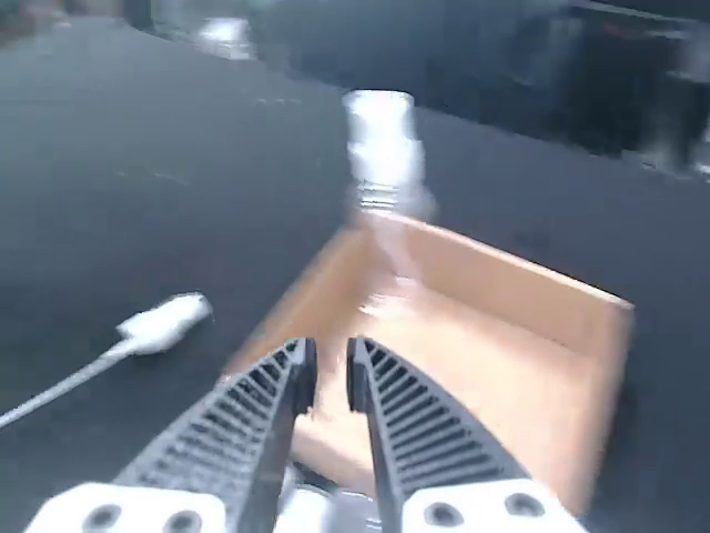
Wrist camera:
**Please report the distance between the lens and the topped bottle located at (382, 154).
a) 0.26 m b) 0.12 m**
a

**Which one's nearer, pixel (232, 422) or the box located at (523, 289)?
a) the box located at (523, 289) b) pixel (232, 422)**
b

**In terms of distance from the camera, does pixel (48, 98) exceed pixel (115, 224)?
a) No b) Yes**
b

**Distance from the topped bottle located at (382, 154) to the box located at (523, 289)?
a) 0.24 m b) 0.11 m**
b

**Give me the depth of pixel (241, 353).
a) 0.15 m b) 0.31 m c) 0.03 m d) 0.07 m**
b

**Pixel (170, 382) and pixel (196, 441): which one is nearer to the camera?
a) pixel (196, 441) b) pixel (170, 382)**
a

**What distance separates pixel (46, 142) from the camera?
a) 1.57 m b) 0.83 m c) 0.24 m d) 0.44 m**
d

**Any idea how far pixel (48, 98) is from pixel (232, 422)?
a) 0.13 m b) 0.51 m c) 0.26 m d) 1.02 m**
b

